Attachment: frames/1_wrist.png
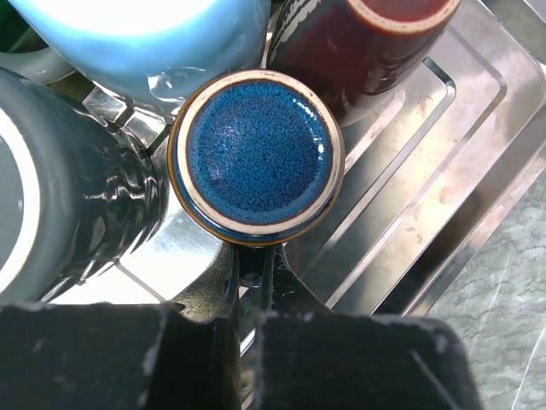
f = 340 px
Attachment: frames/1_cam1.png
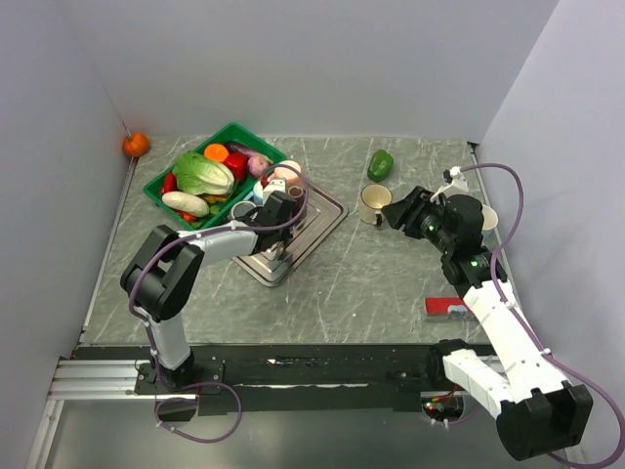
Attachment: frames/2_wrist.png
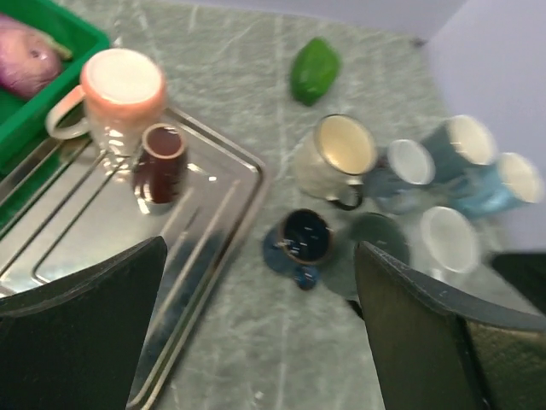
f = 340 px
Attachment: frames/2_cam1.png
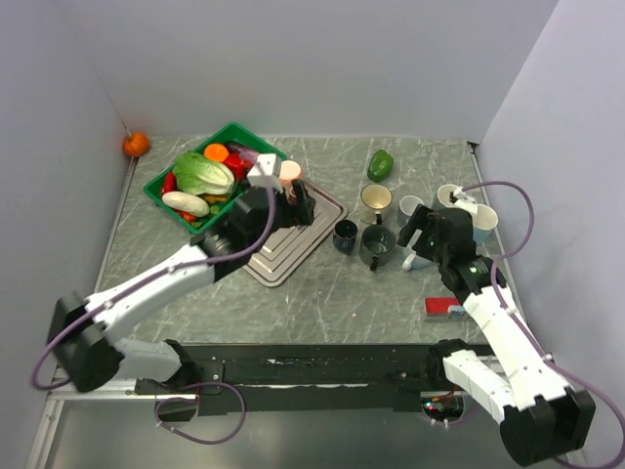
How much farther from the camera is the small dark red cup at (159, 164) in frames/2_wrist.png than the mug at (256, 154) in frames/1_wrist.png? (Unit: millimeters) 231
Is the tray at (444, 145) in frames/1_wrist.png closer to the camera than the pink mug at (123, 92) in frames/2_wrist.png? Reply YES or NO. YES
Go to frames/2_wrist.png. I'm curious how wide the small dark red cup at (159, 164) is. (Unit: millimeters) 52
